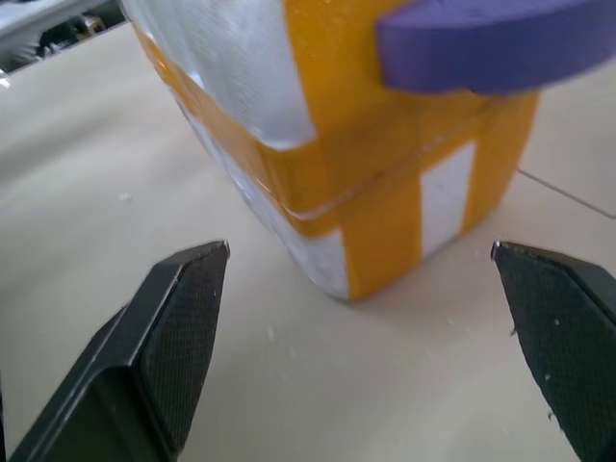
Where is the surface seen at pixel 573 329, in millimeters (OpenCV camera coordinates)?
(50, 18, 70)

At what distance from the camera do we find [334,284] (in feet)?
0.714

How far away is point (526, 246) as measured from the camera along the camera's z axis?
0.093 metres

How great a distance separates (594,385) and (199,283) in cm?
7.6

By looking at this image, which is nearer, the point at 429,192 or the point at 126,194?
the point at 429,192

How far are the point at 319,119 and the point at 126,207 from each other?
30.1 centimetres

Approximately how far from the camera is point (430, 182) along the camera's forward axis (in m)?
0.187

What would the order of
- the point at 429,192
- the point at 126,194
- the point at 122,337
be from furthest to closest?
the point at 126,194 → the point at 429,192 → the point at 122,337

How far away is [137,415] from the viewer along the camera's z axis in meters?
0.061

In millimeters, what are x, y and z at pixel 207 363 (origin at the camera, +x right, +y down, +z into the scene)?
(-21, 29, 83)

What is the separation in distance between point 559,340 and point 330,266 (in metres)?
0.130

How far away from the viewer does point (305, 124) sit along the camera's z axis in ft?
0.384

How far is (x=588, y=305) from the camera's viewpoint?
66 millimetres

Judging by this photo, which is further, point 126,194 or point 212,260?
point 126,194

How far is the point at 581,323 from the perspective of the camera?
6.7 centimetres

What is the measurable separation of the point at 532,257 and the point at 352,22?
0.243 ft

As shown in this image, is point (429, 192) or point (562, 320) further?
point (429, 192)

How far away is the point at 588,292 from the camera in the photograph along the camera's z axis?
0.067 m

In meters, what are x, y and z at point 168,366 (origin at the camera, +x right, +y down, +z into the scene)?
(-0.023, 0.023, 0.065)

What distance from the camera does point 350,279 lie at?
8.38 inches

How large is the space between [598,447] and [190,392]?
0.073m

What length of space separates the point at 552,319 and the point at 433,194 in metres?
0.128

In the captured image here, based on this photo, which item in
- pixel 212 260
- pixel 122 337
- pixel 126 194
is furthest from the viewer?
pixel 126 194
